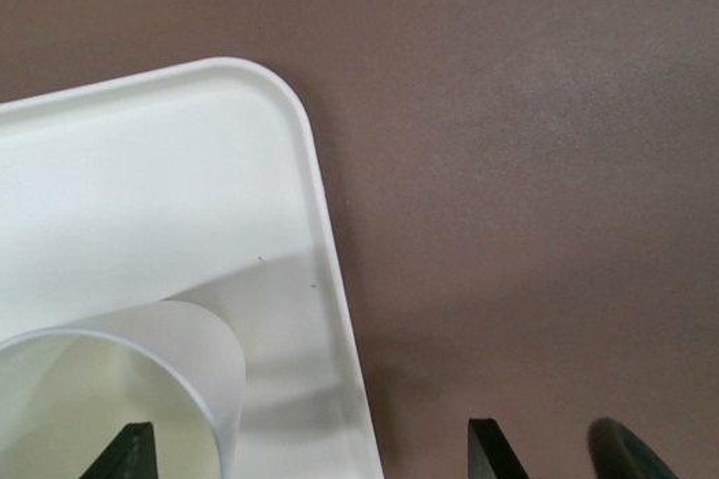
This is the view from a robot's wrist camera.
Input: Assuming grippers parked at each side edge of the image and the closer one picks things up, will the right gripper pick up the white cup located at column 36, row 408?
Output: no
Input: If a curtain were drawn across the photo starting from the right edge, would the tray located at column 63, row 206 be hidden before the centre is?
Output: no
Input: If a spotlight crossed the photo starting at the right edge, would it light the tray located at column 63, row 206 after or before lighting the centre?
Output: after
